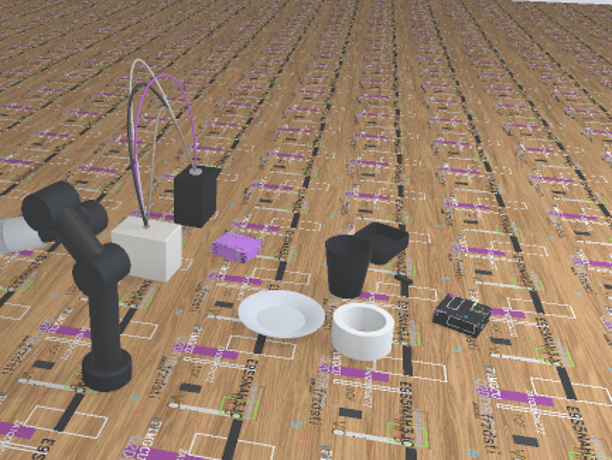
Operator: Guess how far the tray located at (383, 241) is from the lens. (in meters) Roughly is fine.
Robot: About 1.6 m
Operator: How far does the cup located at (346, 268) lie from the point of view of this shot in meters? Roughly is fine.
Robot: About 1.3 m
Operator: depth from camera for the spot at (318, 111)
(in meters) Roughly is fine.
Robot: About 2.5 m
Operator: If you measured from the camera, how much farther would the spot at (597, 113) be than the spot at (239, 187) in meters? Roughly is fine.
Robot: About 0.8 m
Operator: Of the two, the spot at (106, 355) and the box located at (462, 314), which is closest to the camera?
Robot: The spot at (106, 355)
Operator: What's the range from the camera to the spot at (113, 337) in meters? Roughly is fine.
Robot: About 1.1 m
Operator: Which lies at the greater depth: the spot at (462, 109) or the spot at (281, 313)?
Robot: The spot at (462, 109)
